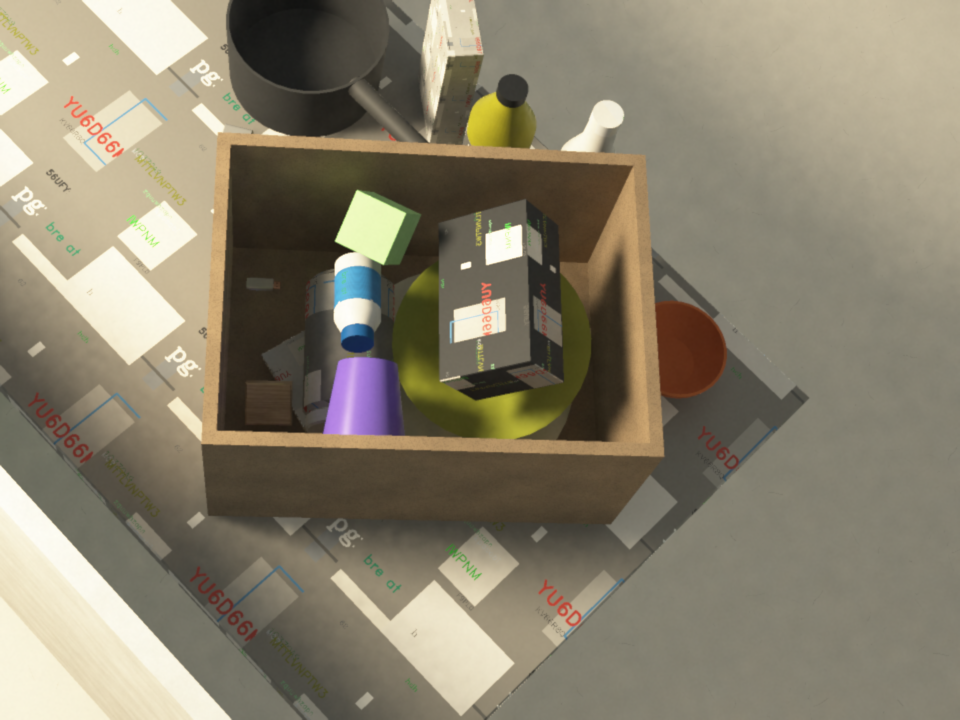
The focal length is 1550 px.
Is the distance from the camera to the bottle @ (357,301) greater than the distance to the bowl @ (687,349)? Format: JSON
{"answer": false}
Is the distance from the camera to the spot at (641,620) greater than the distance to the plug @ (262,284)? Format: JSON
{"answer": true}
Is the distance from the camera to the box @ (449,69) greater than the distance to the spot at (168,595)? Format: JSON
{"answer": false}
